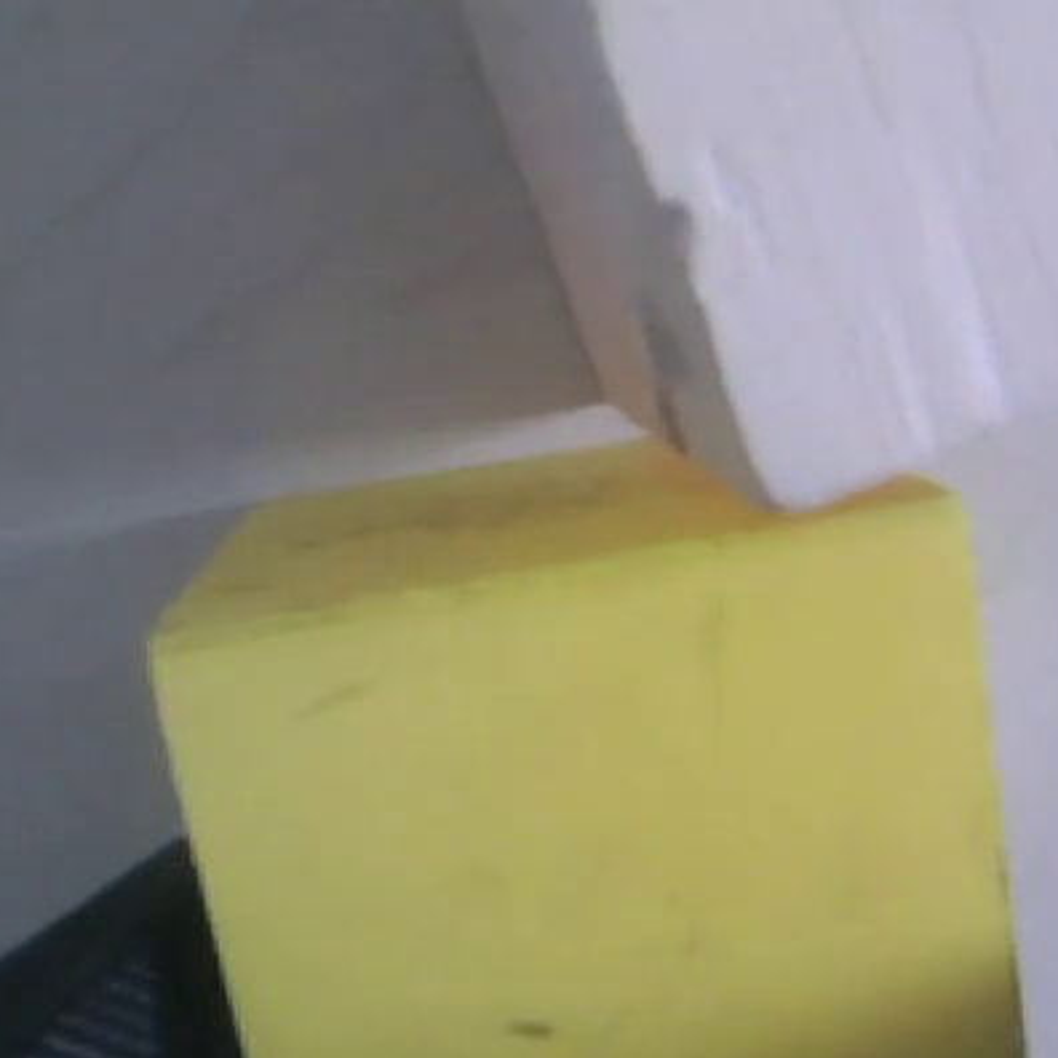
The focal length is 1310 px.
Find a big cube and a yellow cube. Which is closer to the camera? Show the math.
Big cube: at (1053, 185), depth: about 7.1 cm
Yellow cube: at (613, 856), depth: about 9.5 cm
Comparison: 7.1 < 9.5
Closer: big cube
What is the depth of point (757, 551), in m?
0.093
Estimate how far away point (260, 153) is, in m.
0.137
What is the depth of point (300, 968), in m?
0.093
